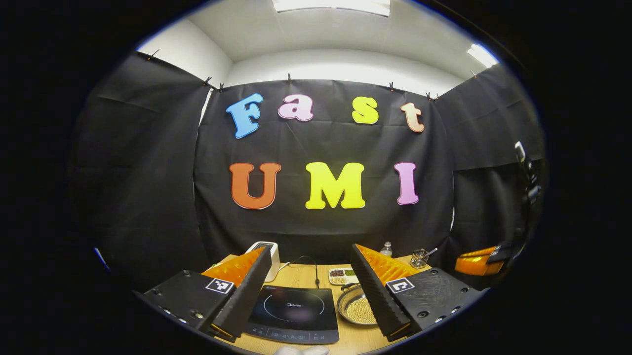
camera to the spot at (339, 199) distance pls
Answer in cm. around 87.5 centimeters
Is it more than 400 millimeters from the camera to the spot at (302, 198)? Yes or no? yes
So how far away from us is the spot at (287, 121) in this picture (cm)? around 90.8 centimeters
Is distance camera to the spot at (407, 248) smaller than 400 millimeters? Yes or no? no
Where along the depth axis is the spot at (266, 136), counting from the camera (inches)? around 35.4 inches
